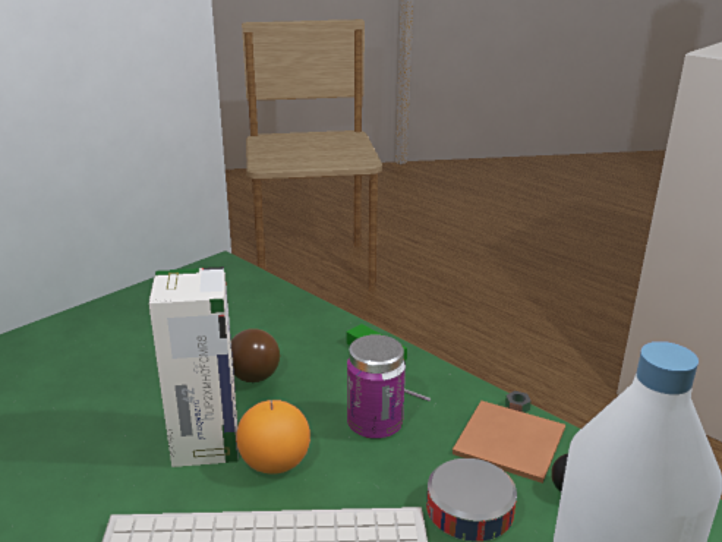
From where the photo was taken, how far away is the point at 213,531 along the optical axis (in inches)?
27.46

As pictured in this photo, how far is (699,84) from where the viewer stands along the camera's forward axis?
5.582 ft

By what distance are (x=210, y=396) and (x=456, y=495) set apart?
262 mm

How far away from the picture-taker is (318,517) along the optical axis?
71.1 centimetres

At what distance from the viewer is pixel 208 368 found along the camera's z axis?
746 millimetres

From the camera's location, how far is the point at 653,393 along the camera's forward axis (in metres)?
0.43

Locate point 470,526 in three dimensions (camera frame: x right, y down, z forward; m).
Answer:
(0.101, 0.237, 0.697)

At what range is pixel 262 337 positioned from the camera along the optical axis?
0.91 meters

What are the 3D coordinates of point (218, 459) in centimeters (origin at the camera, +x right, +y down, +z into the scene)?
(-15.2, 20.2, 79.8)

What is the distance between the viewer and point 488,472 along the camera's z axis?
2.445ft

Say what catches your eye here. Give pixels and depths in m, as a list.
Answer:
- bottle [634,509]: 0.431 m
- tile [510,440]: 0.833 m
- can [470,500]: 0.711 m

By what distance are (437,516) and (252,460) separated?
7.54 inches

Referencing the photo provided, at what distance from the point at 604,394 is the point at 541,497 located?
144.2cm

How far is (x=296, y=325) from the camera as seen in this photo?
3.478ft
